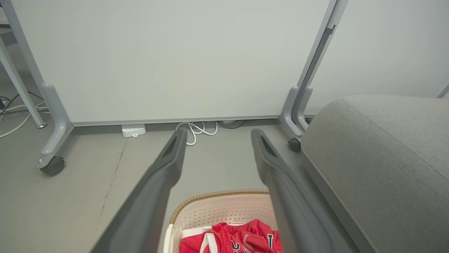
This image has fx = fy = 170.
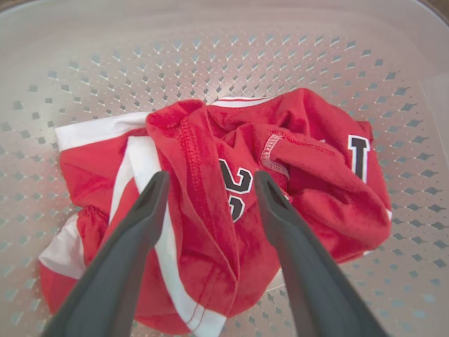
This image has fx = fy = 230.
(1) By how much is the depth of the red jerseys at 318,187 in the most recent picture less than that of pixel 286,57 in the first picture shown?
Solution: 53 centimetres
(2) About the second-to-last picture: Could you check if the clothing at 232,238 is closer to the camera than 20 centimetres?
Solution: no
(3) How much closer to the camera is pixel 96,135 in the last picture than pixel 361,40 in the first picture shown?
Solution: 54 centimetres
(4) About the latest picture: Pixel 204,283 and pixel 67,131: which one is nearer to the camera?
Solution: pixel 204,283
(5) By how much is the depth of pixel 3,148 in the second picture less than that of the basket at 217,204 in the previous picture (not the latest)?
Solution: 30 centimetres
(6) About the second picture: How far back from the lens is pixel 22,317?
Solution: 11 centimetres
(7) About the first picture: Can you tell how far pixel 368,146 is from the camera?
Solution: 40 centimetres
